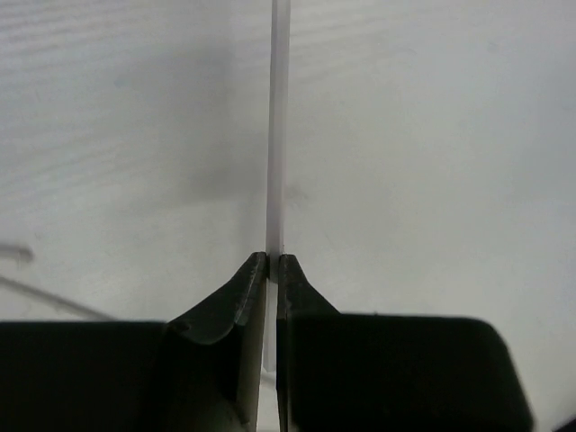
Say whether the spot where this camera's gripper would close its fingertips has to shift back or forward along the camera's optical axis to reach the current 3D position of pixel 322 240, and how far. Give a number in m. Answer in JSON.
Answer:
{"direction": "forward", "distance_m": 0.053}

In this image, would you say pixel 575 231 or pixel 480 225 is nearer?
pixel 480 225

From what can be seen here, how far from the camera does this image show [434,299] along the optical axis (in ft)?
0.859

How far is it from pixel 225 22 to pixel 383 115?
9.1cm

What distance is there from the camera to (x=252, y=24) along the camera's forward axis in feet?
0.474

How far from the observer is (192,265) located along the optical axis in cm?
17.9

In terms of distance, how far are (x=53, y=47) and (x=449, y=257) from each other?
0.252m

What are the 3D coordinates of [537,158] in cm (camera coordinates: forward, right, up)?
(24.2, 17.6, 4.4)

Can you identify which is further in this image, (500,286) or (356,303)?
(500,286)

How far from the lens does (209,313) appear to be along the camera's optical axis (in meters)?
0.083

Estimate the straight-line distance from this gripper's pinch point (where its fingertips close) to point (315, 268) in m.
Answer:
0.065

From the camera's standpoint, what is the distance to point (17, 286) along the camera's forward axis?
0.152 meters

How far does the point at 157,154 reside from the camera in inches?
5.97

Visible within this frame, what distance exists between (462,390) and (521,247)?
0.989 feet

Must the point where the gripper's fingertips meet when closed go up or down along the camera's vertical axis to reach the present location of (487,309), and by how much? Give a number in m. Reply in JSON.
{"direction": "down", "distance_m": 0.057}

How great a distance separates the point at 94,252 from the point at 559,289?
15.18 inches

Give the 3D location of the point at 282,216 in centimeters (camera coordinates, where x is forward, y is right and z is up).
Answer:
(18.5, -0.1, 0.3)

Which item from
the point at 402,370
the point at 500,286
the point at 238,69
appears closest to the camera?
the point at 402,370

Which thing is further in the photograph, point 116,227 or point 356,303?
point 356,303

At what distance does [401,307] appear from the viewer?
0.252 m

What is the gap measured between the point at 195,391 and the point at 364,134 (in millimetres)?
159

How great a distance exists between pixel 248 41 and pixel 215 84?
0.022 metres

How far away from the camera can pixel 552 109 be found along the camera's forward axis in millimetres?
228

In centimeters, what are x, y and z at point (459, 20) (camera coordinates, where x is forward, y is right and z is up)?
(17.8, 9.0, 10.3)

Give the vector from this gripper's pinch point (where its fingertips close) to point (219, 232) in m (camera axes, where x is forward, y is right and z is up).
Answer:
(0.028, -0.027, 0.011)

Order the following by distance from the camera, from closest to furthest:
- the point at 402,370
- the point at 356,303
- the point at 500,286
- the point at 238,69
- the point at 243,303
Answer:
the point at 402,370 < the point at 243,303 < the point at 238,69 < the point at 356,303 < the point at 500,286

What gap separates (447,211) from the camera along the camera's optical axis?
229mm
